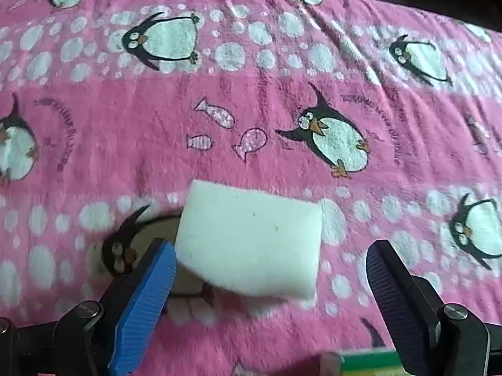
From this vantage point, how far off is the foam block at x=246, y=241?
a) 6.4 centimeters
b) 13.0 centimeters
b
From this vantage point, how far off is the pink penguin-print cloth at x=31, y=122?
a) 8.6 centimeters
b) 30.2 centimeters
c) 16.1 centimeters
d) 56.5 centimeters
c
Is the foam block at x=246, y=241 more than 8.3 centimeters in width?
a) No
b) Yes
a
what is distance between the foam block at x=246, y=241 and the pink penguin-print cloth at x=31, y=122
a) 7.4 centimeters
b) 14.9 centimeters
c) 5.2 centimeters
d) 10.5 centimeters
b
